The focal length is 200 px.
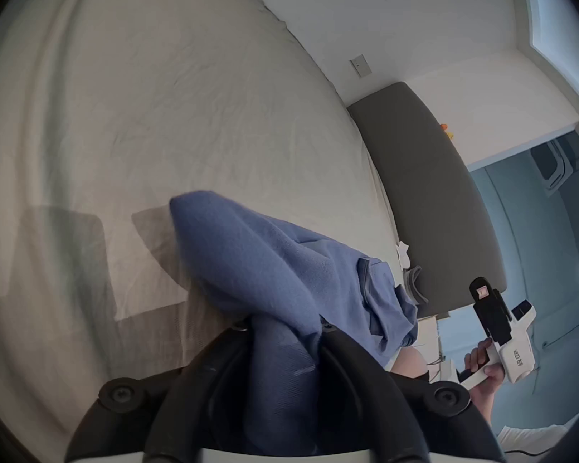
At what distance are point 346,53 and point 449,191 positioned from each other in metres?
1.047

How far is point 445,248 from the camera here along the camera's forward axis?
79.4cm

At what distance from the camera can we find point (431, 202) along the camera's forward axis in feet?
2.879

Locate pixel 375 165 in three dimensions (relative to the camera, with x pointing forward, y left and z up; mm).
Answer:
(1114, -520, 397)

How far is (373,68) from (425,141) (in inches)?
25.76

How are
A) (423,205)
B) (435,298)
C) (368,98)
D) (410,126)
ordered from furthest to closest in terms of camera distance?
(368,98) > (410,126) > (423,205) > (435,298)

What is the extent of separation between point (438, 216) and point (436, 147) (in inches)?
16.10

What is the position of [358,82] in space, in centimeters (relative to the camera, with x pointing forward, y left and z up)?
(115.1, -50.0, 107.0)

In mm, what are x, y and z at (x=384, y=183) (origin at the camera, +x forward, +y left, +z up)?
(1063, -543, 273)

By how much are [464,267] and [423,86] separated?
126.7cm

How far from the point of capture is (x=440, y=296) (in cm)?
76.3

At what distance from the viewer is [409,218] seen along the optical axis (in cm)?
94.0

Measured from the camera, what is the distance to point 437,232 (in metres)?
0.835

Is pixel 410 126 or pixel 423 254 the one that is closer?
pixel 423 254

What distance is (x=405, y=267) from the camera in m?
0.833

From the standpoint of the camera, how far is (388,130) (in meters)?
1.096

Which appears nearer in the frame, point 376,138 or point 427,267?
point 427,267

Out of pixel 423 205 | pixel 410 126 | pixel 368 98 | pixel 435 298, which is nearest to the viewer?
pixel 435 298

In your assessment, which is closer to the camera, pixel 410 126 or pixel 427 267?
pixel 427 267

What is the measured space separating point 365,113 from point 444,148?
616 mm

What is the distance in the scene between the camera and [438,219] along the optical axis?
0.841m

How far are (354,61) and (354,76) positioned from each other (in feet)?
0.416

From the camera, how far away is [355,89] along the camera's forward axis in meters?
1.209
